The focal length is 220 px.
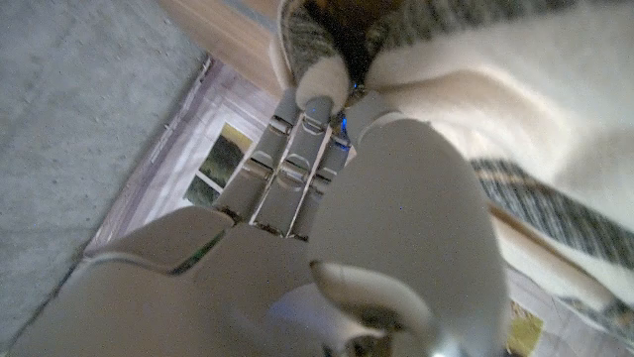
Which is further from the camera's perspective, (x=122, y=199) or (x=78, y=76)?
(x=122, y=199)

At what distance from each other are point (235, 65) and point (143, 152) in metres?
0.31

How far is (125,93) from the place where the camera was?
1.525ft

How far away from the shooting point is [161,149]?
1.692 ft

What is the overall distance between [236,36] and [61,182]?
1.603ft

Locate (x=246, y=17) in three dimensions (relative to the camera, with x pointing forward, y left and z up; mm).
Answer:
(221, 75, 156)

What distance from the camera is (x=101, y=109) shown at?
445 mm

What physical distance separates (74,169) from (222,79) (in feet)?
1.15

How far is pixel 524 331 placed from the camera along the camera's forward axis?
1.231 ft

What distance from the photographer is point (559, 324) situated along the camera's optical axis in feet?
1.21

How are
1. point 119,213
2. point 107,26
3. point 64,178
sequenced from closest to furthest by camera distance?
point 107,26 → point 64,178 → point 119,213

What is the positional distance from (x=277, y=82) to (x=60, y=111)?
40.0cm

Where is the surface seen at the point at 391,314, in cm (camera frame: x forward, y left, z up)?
(5.1, -1.6, -2.7)

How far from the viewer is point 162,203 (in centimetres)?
51.0

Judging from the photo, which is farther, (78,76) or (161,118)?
(161,118)

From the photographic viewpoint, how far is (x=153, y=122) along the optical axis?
1.795 feet

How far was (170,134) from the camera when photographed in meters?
0.52

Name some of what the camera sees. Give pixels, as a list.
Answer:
- scarf [515, 109]
